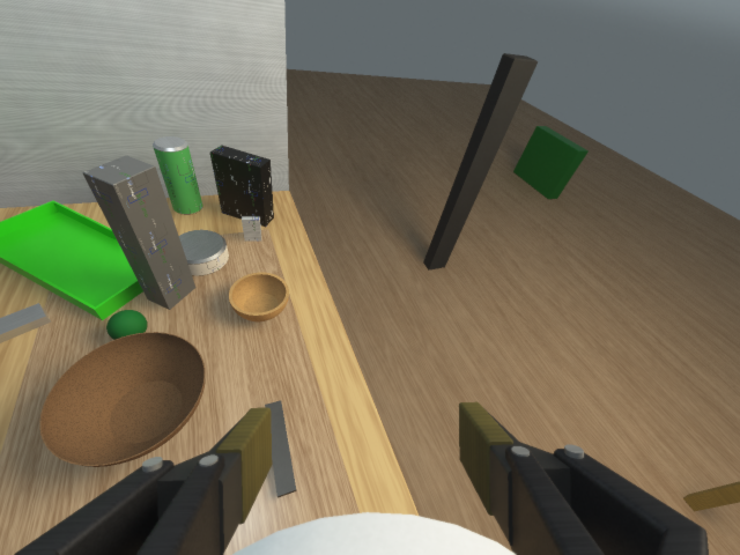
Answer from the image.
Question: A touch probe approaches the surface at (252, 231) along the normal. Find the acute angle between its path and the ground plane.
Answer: 0 degrees.

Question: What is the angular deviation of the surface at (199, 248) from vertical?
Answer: 90 degrees.

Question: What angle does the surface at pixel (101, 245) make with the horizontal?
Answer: 0 degrees.

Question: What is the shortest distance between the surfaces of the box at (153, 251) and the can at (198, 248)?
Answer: 1.2 cm.

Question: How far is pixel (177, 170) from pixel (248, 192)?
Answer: 11.9 cm.

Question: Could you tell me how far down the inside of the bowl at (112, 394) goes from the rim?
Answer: 5.4 cm.

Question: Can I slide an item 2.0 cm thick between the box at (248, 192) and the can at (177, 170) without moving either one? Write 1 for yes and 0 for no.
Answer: 1

